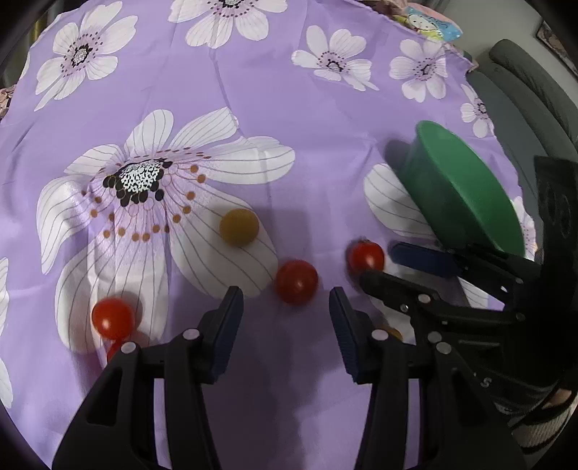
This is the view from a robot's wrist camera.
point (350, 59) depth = 16.7 in
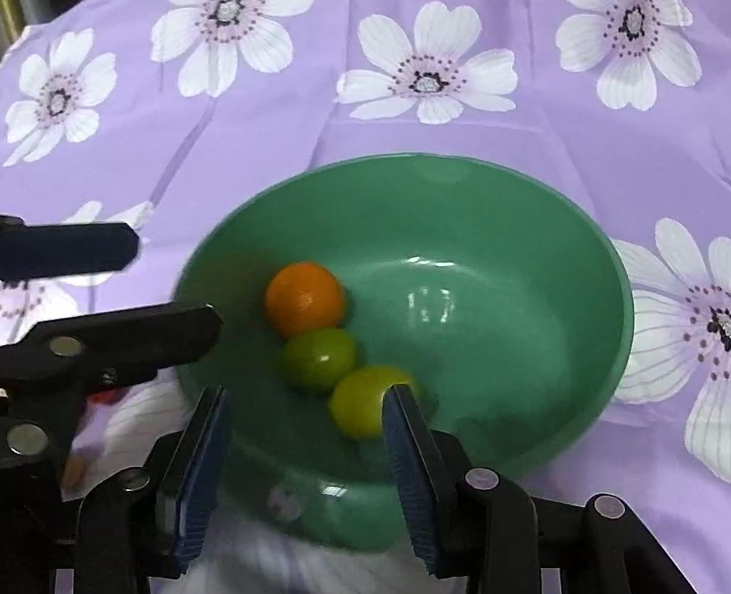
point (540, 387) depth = 8.4 in
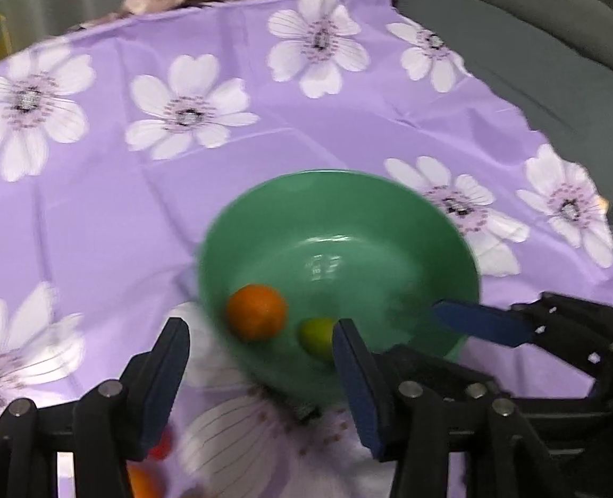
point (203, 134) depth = 18.8 in
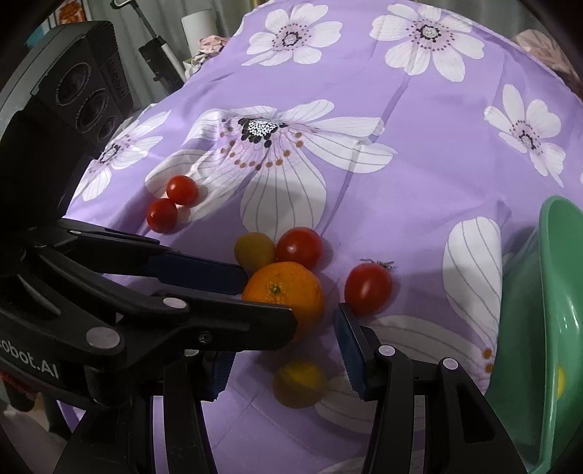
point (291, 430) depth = 3.6 in
